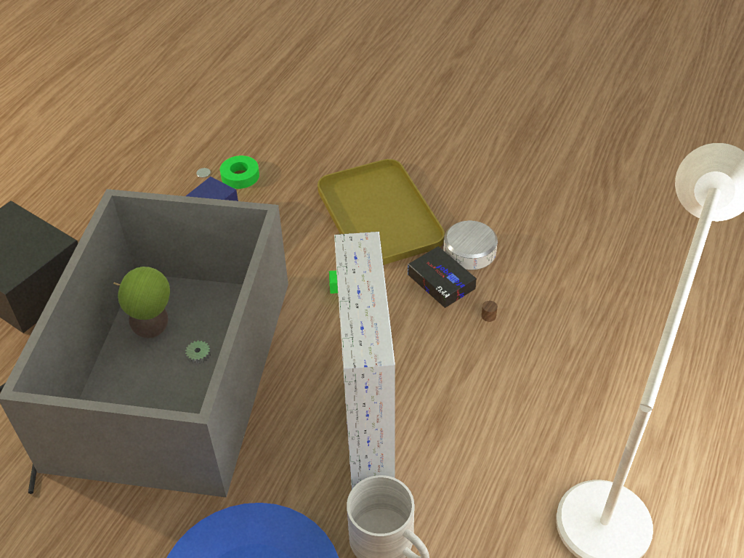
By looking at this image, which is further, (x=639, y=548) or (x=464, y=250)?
(x=464, y=250)

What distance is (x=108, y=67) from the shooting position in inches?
73.54

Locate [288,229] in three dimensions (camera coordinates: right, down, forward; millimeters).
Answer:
(-140, -82, 1539)

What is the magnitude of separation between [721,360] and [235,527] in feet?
2.392

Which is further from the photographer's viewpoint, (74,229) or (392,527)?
(74,229)

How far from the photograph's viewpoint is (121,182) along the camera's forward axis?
162.9cm

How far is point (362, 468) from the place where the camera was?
1118 millimetres

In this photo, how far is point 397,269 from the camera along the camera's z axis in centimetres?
147.3

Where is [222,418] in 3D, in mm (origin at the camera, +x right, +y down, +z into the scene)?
(-185, 174, 1144)

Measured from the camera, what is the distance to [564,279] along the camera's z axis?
145.2cm

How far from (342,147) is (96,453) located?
75.1 cm

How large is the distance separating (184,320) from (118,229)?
167mm

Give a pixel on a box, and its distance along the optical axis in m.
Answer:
[366,355], 0.979 m

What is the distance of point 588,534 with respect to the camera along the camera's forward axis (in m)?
1.138

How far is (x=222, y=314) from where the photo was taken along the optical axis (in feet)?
4.631

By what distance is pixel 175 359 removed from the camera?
135.4cm

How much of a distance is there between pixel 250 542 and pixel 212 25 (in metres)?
1.207
